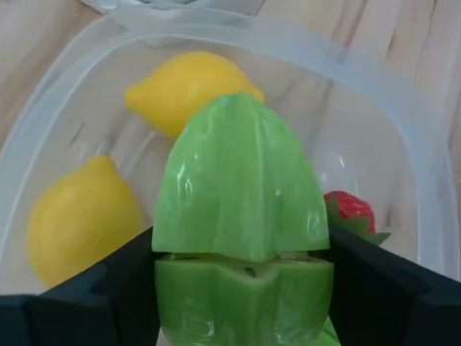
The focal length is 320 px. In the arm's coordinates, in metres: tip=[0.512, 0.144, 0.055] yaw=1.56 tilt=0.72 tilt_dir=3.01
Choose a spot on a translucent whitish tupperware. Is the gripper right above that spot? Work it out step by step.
Translucent whitish tupperware: at (359, 116)
Going straight down, the gripper lands at: (238, 233)
Error right in the image ~ 0.085 m
Error up in the image ~ 0.081 m
Image right, in the arm's axes = (cos(yaw), sin(yaw)) = (cos(1.56), sin(1.56)) = (0.011, 1.000)
Image up, in the arm's axes = (-sin(yaw), cos(yaw)) = (-1.000, 0.011)
Move = error right * image right + error up * image up = 0.085 * (0.011, 1.000) + 0.081 * (-1.000, 0.011) = (-0.080, 0.086) m
Goal = tip + move = (0.512, 0.144) + (-0.080, 0.086) = (0.432, 0.230) m
Distance to move = sqrt((-0.080)**2 + 0.086**2) = 0.117 m
Lined up (within 0.02 m)? 0.117 >= 0.02, so no
